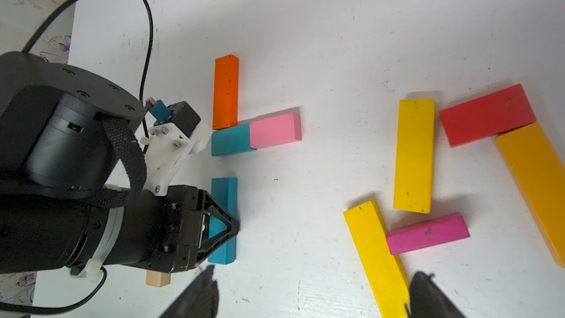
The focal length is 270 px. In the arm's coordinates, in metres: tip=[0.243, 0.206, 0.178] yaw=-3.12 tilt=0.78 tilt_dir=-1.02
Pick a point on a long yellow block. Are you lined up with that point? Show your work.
Long yellow block: pixel (376, 259)
Spot straight below the gripper: (393, 229)
Error right in the picture ≈ -0.015 m
Error up in the picture ≈ -0.025 m
Picture right, in the arm's axes = (cos(yaw), sin(yaw)) = (cos(-3.12), sin(-3.12)) = (-1.000, -0.022)
Picture up, in the arm's axes = (-sin(yaw), cos(yaw)) = (0.022, -1.000)
Move = error right · picture right + error up · picture up = -0.015 · (-1.000, -0.022) + (-0.025) · (0.022, -1.000) = (0.014, 0.025) m
Goal = tip + move = (0.243, 0.206) + (0.014, 0.025) = (0.257, 0.231) m
Length of the move = √(0.014² + 0.025²) = 0.029 m
Lined up (within 0.02 m)? 0.029 ≥ 0.02, so no
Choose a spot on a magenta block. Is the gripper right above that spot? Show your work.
Magenta block: pixel (427, 232)
Spot straight below the gripper: (393, 229)
Error right in the picture ≈ 0.028 m
Error up in the picture ≈ 0.001 m
Picture right, in the arm's axes = (cos(yaw), sin(yaw)) = (cos(-3.12), sin(-3.12)) = (-1.000, -0.022)
Picture up, in the arm's axes = (-sin(yaw), cos(yaw)) = (0.022, -1.000)
Move = error right · picture right + error up · picture up = 0.028 · (-1.000, -0.022) + 0.001 · (0.022, -1.000) = (-0.028, -0.002) m
Goal = tip + move = (0.243, 0.206) + (-0.028, -0.002) = (0.215, 0.204) m
Length of the move = √((-0.028)² + (-0.002)²) = 0.028 m
Lined up (within 0.02 m)? 0.028 ≥ 0.02, so no
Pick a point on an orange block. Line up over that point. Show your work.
Orange block: pixel (226, 90)
Spot straight below the gripper: (393, 229)
Error right in the picture ≈ -0.194 m
Error up in the picture ≈ 0.141 m
Picture right, in the arm's axes = (cos(yaw), sin(yaw)) = (cos(-3.12), sin(-3.12)) = (-1.000, -0.022)
Picture up, in the arm's axes = (-sin(yaw), cos(yaw)) = (0.022, -1.000)
Move = error right · picture right + error up · picture up = -0.194 · (-1.000, -0.022) + 0.141 · (0.022, -1.000) = (0.197, -0.137) m
Goal = tip + move = (0.243, 0.206) + (0.197, -0.137) = (0.440, 0.069) m
Length of the move = √(0.197² + (-0.137)²) = 0.240 m
Lined up to begin with (within 0.02 m)? 0.240 ≥ 0.02, so no
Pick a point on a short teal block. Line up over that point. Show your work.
Short teal block: pixel (231, 140)
Spot straight below the gripper: (393, 229)
Error right in the picture ≈ -0.179 m
Error up in the picture ≈ 0.081 m
Picture right, in the arm's axes = (cos(yaw), sin(yaw)) = (cos(-3.12), sin(-3.12)) = (-1.000, -0.022)
Picture up, in the arm's axes = (-sin(yaw), cos(yaw)) = (0.022, -1.000)
Move = error right · picture right + error up · picture up = -0.179 · (-1.000, -0.022) + 0.081 · (0.022, -1.000) = (0.181, -0.077) m
Goal = tip + move = (0.243, 0.206) + (0.181, -0.077) = (0.424, 0.129) m
Length of the move = √(0.181² + (-0.077)²) = 0.197 m
Lined up to begin with (within 0.02 m)? 0.197 ≥ 0.02, so no
